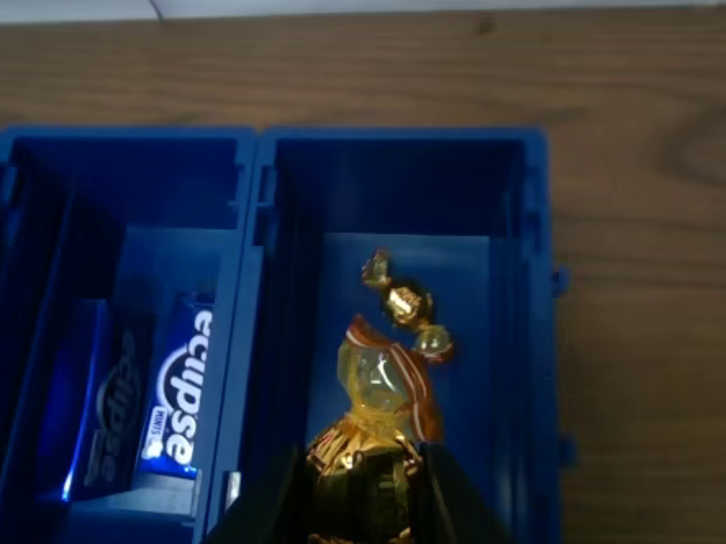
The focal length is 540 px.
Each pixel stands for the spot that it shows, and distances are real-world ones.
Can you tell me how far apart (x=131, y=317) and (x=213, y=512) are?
11.2 cm

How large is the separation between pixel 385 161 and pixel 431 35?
0.455 ft

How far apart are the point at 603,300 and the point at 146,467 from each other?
0.208m

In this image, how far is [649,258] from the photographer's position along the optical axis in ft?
0.811

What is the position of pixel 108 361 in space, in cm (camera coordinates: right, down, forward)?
(-10.2, 3.6, 21.6)

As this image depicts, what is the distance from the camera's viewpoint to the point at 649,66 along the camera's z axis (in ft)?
0.919

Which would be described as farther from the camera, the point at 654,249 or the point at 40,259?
the point at 654,249

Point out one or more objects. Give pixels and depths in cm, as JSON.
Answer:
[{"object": "gold candy", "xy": [367, 464], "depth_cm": 8.8}]

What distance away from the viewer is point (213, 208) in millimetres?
246

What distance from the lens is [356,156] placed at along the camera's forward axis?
19.5cm

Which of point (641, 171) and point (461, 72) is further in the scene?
point (461, 72)

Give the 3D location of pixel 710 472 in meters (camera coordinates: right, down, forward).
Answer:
(0.144, 0.083, 0.216)

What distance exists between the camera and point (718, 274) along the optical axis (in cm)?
24.2

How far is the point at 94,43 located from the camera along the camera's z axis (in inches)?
12.52

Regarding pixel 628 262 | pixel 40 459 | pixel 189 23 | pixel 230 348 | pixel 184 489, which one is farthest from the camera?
pixel 189 23

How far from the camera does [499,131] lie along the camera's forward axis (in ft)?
0.595

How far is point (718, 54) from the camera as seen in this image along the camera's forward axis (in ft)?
0.915
